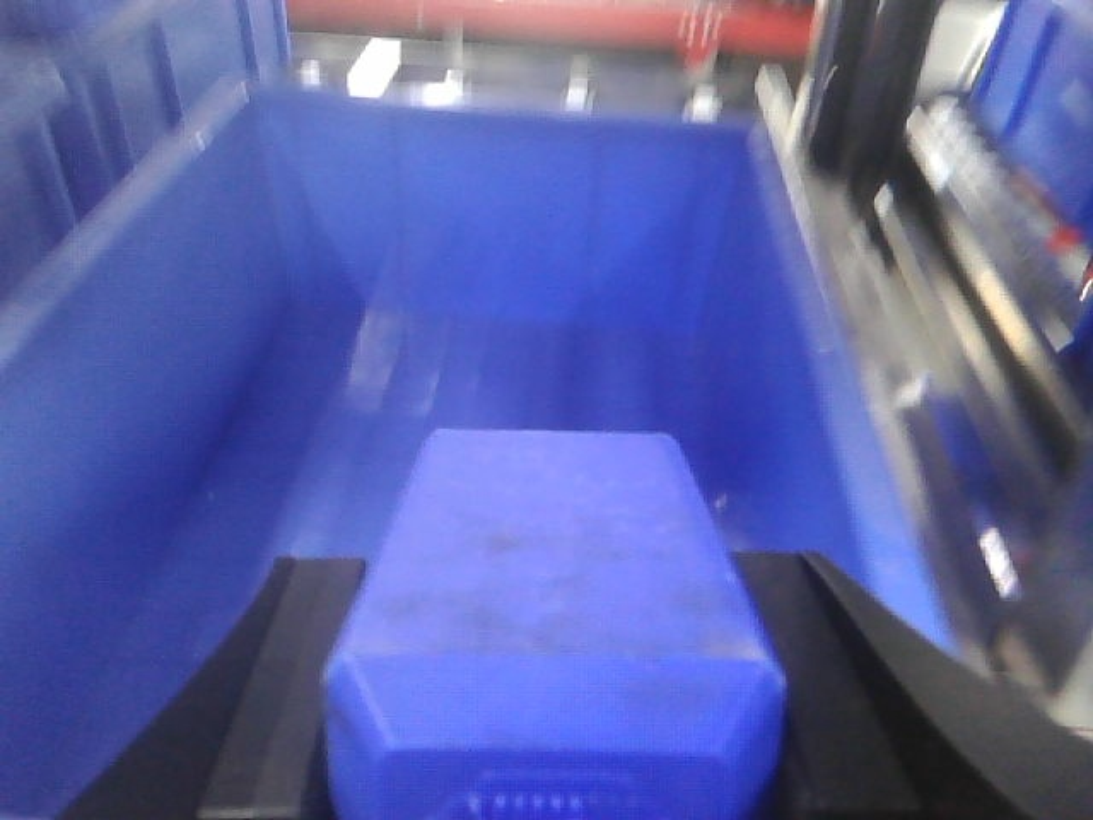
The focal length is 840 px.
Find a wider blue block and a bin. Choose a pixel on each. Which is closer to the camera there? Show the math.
Wider blue block: pixel (552, 650), depth ≈ 7.5 cm
Bin: pixel (328, 281), depth ≈ 63.2 cm
Comparison: 7.5 < 63.2
Closer to the camera: wider blue block
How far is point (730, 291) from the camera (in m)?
0.550
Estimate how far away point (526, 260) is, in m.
0.615
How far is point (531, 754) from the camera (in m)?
0.066
